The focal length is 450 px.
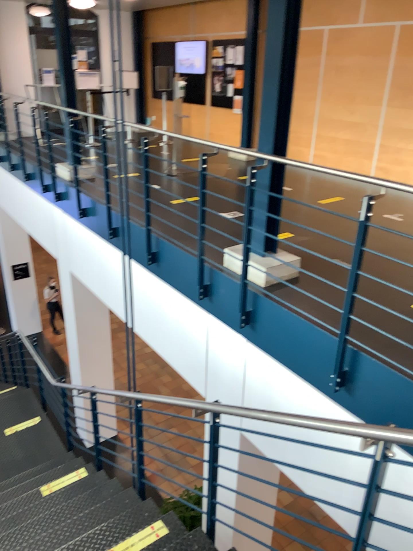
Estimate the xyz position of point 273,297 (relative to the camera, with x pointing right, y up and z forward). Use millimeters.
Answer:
(483, -197, 3242)

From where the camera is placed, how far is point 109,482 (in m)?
3.61

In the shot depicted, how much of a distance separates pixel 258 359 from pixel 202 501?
114 centimetres

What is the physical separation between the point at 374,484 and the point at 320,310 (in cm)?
158

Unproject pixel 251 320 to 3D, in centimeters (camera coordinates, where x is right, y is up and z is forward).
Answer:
(34, -38, 335)

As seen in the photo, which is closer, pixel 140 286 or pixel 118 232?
pixel 118 232

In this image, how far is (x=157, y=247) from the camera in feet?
14.2

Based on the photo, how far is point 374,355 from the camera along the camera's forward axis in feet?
8.36

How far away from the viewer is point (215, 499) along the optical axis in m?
2.53

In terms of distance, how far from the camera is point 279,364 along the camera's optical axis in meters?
3.22

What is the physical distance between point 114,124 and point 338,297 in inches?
74.5

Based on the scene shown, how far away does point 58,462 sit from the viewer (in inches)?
178

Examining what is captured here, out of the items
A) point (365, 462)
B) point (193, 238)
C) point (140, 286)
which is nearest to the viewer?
point (365, 462)

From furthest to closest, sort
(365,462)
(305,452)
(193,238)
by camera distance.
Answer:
(193,238)
(305,452)
(365,462)

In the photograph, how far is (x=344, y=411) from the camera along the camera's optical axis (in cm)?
285

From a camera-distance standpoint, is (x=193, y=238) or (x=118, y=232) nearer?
(x=118, y=232)

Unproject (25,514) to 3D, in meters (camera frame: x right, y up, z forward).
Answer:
(-1.41, -1.92, 3.57)

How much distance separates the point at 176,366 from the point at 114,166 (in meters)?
2.49

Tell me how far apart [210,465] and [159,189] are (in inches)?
91.1

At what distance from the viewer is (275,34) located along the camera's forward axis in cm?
308

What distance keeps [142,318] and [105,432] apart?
1.24 meters

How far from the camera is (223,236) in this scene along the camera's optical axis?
3285 millimetres
